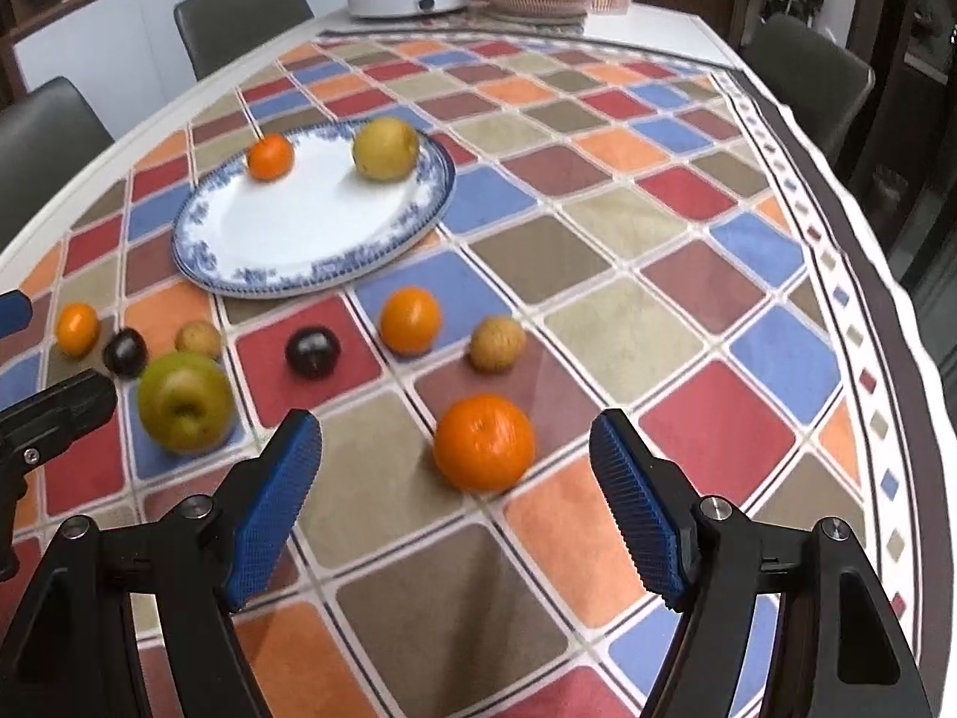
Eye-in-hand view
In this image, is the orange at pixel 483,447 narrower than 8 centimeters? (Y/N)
Y
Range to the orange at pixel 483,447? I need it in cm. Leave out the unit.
16.0
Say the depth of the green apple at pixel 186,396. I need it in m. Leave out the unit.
0.167
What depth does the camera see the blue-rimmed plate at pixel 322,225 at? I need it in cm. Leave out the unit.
30.1
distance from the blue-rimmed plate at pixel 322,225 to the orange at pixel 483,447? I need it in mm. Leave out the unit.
201
